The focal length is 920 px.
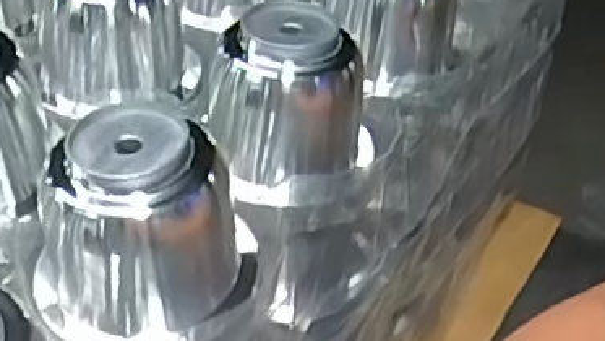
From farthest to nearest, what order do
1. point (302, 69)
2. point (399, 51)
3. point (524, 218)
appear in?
point (524, 218), point (399, 51), point (302, 69)

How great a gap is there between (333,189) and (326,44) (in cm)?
6.6

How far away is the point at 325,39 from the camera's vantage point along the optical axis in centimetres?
41.6

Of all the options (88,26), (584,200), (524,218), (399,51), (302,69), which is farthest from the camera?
(584,200)

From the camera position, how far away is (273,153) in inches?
17.01

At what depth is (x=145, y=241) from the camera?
0.34 metres

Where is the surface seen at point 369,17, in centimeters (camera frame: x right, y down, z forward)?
(3.7, -8.6, 50.9)

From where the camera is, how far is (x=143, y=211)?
0.33 metres

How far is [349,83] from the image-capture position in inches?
17.34

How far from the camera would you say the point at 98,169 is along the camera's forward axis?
0.33 m

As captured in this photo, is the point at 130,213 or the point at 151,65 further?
the point at 151,65

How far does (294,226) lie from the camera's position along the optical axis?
434mm

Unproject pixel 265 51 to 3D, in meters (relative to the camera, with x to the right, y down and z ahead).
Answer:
(-0.017, -0.053, 0.404)

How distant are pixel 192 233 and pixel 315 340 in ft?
0.52

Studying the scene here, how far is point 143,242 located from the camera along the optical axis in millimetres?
335

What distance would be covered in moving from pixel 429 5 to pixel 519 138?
0.19 m

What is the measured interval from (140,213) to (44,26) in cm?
19.3

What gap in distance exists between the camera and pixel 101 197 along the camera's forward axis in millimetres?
323

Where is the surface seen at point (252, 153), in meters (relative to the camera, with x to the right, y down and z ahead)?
(-0.024, -0.008, 0.432)

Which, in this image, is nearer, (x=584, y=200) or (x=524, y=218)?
(x=524, y=218)

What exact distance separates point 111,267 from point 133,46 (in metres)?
0.17

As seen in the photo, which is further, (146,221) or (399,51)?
(399,51)

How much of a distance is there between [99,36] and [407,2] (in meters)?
0.16
